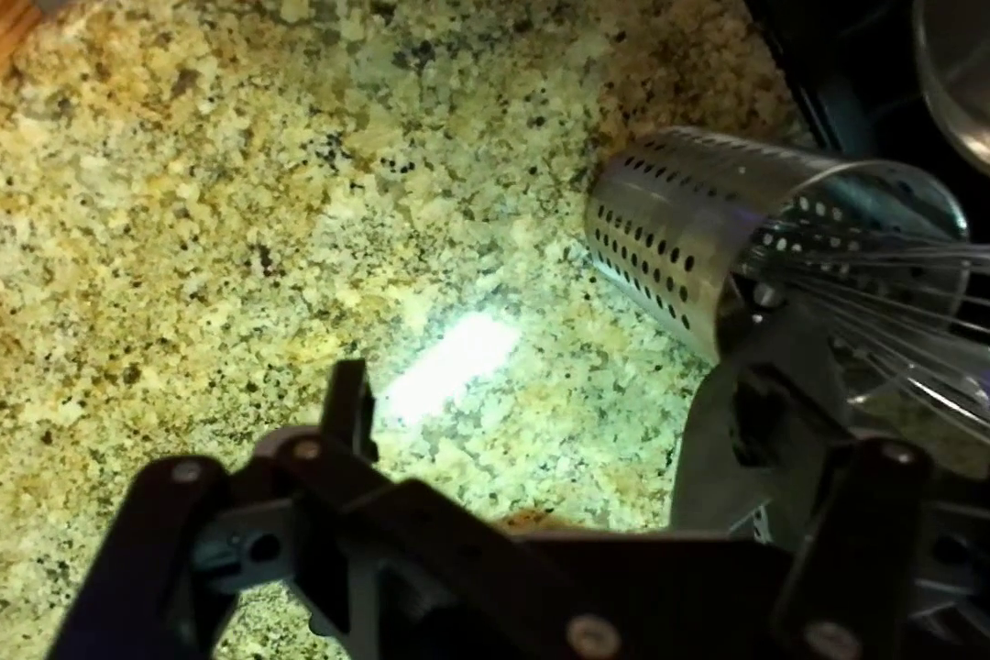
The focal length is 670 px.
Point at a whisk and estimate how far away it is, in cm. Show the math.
Position in the image: (882, 280)
Endpoints: (866, 370), (940, 233)
Size in the image = √((940 − 866)² + (370 − 233)²) = 156 px
Real size ≈ 7.0 cm
Distance = focal length × real size ÷ size in the image = 670 × 7.0 ÷ 156 = 30.1 cm
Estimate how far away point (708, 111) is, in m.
0.45
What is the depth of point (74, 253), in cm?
43.2
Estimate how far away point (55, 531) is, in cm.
50.5
